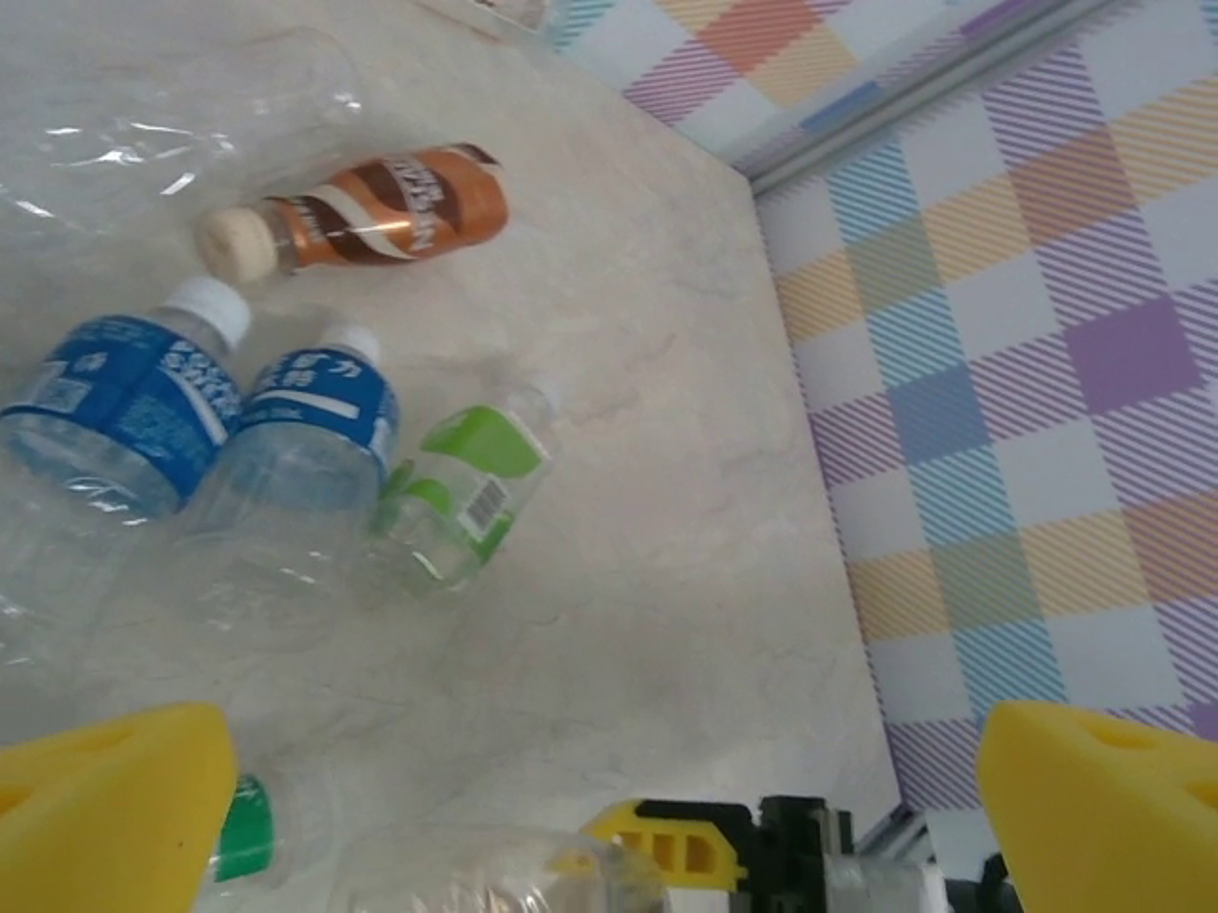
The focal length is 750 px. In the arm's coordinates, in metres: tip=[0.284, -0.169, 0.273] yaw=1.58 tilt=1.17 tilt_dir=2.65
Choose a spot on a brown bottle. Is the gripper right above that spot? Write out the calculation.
Brown bottle: pixel (383, 204)
Spot straight below the gripper: (11, 810)
Gap right in the image ≈ 0.057 m
Gap up in the image ≈ 0.272 m
Image right, in the arm's axes = (cos(yaw), sin(yaw)) = (cos(1.58), sin(1.58)) = (-0.009, 1.000)
Image up, in the arm's axes = (-sin(yaw), cos(yaw)) = (-1.000, -0.009)
Move = gap right × image right + gap up × image up = 0.057 × (-0.009, 1.000) + 0.272 × (-1.000, -0.009) = (-0.273, 0.055) m
Goal = tip + move = (0.284, -0.169) + (-0.273, 0.055) = (0.011, -0.114) m
Length of the move = √((-0.273)² + 0.055²) = 0.278 m
Lined up (within 0.02 m)? 0.278 ≥ 0.02, so no
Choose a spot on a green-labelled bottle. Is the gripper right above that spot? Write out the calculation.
Green-labelled bottle: pixel (457, 485)
Spot straight below the gripper: (11, 810)
Gap right in the image ≈ 0.118 m
Gap up in the image ≈ 0.140 m
Image right, in the arm's axes = (cos(yaw), sin(yaw)) = (cos(1.58), sin(1.58)) = (-0.009, 1.000)
Image up, in the arm's axes = (-sin(yaw), cos(yaw)) = (-1.000, -0.009)
Move = gap right × image right + gap up × image up = 0.118 × (-0.009, 1.000) + 0.140 × (-1.000, -0.009) = (-0.141, 0.117) m
Goal = tip + move = (0.284, -0.169) + (-0.141, 0.117) = (0.143, -0.052) m
Length of the move = √((-0.141)² + 0.117²) = 0.183 m
Lined up (within 0.02 m)? 0.183 ≥ 0.02, so no
